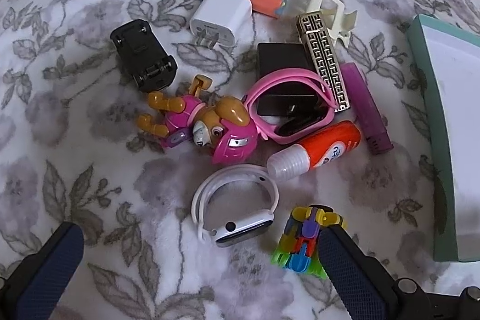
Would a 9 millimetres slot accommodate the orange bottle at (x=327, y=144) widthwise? No.
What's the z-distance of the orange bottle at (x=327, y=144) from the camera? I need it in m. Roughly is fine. 0.17 metres.
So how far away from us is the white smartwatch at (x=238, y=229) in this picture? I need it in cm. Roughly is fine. 15 centimetres.
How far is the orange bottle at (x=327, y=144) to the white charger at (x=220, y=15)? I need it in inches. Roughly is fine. 5 inches.
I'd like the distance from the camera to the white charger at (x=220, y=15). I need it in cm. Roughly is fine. 22 centimetres.
